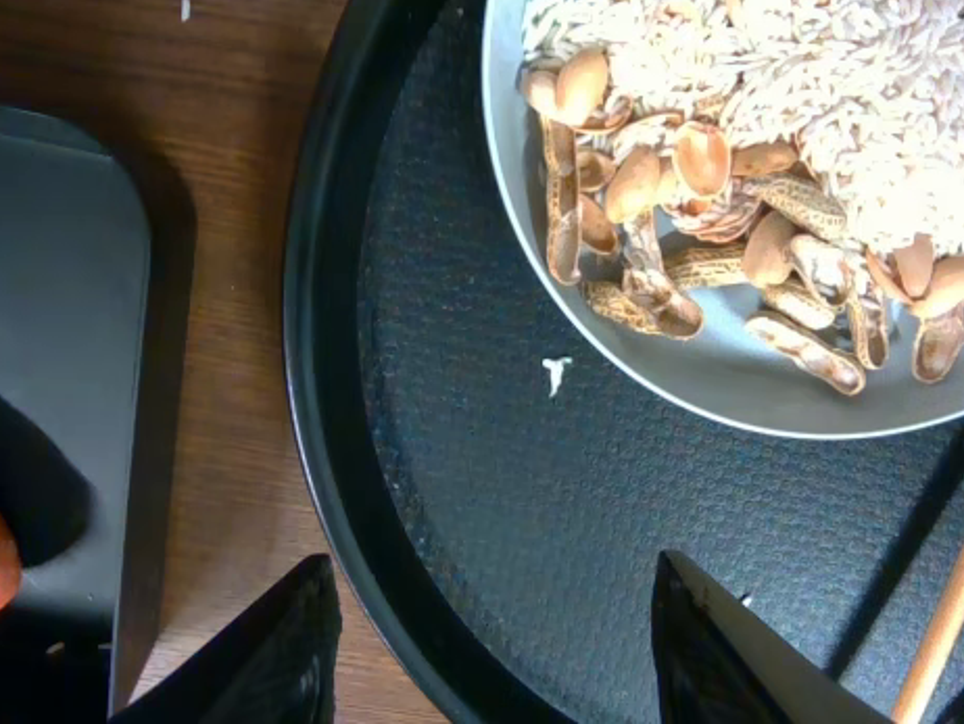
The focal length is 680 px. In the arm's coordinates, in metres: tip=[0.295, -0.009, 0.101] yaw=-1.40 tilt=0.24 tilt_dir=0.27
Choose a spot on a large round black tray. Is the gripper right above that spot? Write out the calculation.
Large round black tray: at (458, 497)
Going straight down, the gripper lands at: (505, 385)
Error right in the picture ≈ -0.015 m
Error up in the picture ≈ -0.037 m
Picture right, in the arm's axes = (cos(yaw), sin(yaw)) = (cos(-1.40), sin(-1.40)) = (0.170, -0.985)
Picture up, in the arm's axes = (-sin(yaw), cos(yaw)) = (0.985, 0.170)
Move = error right × picture right + error up × picture up = -0.015 × (0.170, -0.985) + (-0.037) × (0.985, 0.170) = (-0.039, 0.008) m
New position = tip + move = (0.295, -0.009) + (-0.039, 0.008) = (0.256, -0.001) m
Length of the move = √((-0.039)² + 0.008²) = 0.040 m
Lined up (within 0.02 m)? 0.040 ≥ 0.02, so no
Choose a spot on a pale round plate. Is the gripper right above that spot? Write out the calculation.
Pale round plate: at (668, 380)
Going straight down, the gripper lands at: (505, 385)
Error right in the picture ≈ 0.045 m
Error up in the picture ≈ 0.006 m
Picture right, in the arm's axes = (cos(yaw), sin(yaw)) = (cos(-1.40), sin(-1.40)) = (0.170, -0.985)
Picture up, in the arm's axes = (-sin(yaw), cos(yaw)) = (0.985, 0.170)
Move = error right × picture right + error up × picture up = 0.045 × (0.170, -0.985) + 0.006 × (0.985, 0.170) = (0.014, -0.043) m
New position = tip + move = (0.295, -0.009) + (0.014, -0.043) = (0.309, -0.052) m
Length of the move = √(0.014² + (-0.043)²) = 0.045 m
Lined up (within 0.02 m)? 0.045 ≥ 0.02, so no
